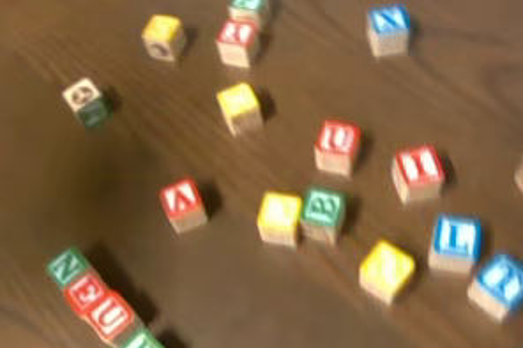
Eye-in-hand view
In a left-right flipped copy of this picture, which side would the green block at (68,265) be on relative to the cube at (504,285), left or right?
Right.
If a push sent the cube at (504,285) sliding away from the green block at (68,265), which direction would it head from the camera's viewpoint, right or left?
Right.
